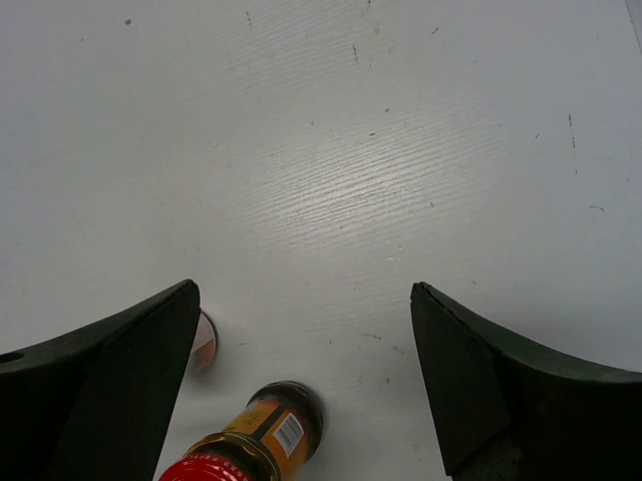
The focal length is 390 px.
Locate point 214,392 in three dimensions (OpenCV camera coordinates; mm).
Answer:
(-96, 131, 350)

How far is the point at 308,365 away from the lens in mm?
327

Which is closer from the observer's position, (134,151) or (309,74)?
(309,74)

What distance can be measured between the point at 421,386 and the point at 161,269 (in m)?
0.25

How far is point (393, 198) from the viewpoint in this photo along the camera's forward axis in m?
0.31

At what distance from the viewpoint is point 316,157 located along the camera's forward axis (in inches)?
12.83

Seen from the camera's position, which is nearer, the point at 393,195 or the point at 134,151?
the point at 393,195

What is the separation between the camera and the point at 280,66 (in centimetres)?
33.4

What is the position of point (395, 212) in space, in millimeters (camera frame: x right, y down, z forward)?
(58, -26, 309)

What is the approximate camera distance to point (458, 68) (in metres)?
0.30

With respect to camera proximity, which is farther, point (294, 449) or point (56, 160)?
point (56, 160)

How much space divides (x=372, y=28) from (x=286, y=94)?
0.09 m

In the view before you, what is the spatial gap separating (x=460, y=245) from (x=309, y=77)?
7.26 inches

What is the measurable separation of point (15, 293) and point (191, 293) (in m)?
0.39

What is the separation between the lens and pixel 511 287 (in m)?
0.29

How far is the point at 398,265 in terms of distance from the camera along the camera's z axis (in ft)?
1.01

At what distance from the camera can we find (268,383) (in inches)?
13.25

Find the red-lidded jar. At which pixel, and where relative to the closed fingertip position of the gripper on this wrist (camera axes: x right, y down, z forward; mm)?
[251,446], offset (-34, 99, 77)
